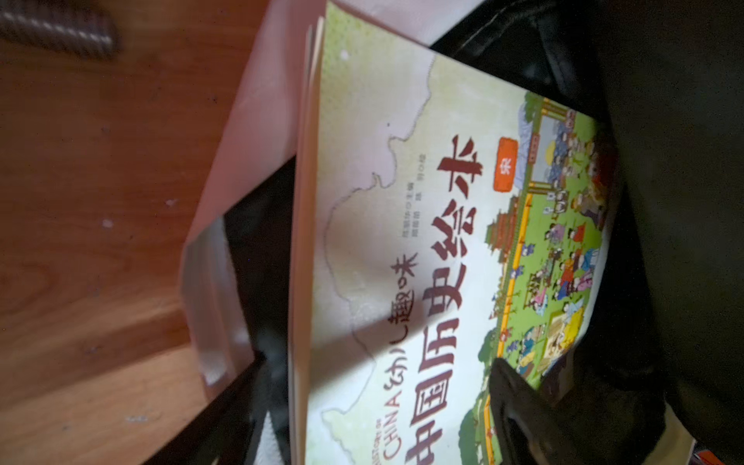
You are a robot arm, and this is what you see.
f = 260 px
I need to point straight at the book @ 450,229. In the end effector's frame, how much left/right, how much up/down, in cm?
Move 3cm right and 4cm up.
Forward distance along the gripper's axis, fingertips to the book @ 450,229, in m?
Approx. 0.03m.
